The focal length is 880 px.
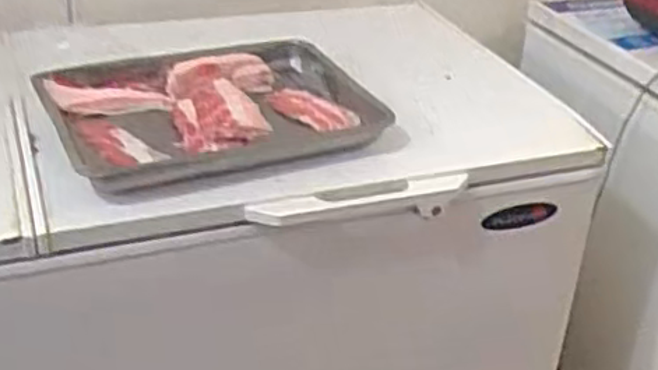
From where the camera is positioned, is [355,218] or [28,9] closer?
[355,218]

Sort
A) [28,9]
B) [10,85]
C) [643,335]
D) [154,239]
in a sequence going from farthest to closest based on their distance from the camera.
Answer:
[643,335]
[28,9]
[10,85]
[154,239]

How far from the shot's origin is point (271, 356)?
1.332 m

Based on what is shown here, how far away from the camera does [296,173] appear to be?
3.815 ft

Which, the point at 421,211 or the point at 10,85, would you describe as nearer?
the point at 421,211

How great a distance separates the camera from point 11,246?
1023 mm

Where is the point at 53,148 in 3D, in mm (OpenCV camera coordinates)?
(-359, -48, 1163)

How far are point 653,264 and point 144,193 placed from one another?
1058 millimetres

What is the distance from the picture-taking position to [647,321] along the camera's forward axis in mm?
1725

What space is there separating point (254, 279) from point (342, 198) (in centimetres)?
17.6

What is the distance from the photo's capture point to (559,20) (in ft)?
5.948

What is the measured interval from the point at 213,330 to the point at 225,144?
28.0 centimetres

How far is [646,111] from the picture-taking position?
155.8 cm

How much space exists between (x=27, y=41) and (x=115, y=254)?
0.540m

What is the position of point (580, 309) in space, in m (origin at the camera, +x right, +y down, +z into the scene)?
(0.519, 0.257, 1.797)

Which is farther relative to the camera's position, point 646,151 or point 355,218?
point 646,151

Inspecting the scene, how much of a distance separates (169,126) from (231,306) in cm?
26.8

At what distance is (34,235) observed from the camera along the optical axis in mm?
1025

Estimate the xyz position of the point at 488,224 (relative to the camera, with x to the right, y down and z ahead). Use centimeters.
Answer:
(23.4, 5.8, 128.4)

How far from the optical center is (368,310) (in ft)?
4.443

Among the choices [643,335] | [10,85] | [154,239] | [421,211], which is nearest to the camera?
[154,239]

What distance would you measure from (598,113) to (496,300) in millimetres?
452

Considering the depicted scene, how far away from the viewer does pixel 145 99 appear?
1.287 metres
